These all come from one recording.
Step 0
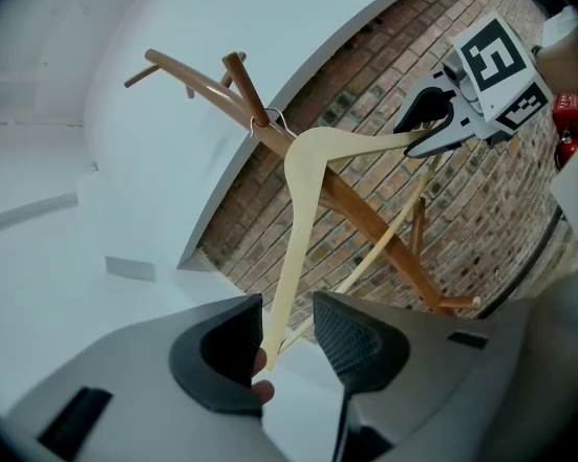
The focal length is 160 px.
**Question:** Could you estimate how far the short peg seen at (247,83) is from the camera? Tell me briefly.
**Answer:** Looks like 12.6cm.

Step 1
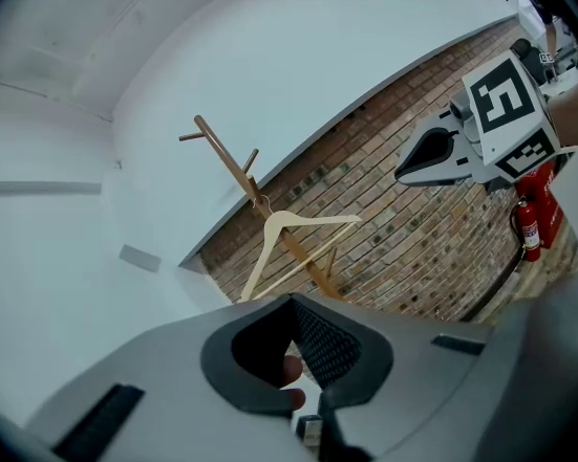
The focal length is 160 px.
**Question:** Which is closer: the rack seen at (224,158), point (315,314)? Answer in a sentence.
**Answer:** It looks like point (315,314) is nearer.

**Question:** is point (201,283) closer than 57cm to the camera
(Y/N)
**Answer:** N

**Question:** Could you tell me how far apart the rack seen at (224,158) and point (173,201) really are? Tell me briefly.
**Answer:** ~48.8cm

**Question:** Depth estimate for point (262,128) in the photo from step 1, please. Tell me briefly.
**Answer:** Close to 54.0cm.

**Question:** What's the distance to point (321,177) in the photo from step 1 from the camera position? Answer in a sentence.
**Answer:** The camera is 66.3cm from point (321,177) in the photo from step 1.

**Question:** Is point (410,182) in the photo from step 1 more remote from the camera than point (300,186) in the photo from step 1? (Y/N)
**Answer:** N

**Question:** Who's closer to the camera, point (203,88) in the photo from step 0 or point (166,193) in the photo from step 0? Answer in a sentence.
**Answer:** Point (203,88) in the photo from step 0 sits closer.

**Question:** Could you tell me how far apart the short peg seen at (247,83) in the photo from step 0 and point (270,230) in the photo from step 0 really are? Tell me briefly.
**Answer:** About 47.1cm, straight-line.

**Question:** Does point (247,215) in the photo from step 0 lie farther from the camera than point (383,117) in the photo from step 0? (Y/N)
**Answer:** Y

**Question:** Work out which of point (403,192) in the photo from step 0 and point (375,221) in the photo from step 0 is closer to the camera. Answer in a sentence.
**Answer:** Point (375,221) in the photo from step 0 is nearer.

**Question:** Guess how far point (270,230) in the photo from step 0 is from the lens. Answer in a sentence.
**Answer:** It's about 57.1cm away.

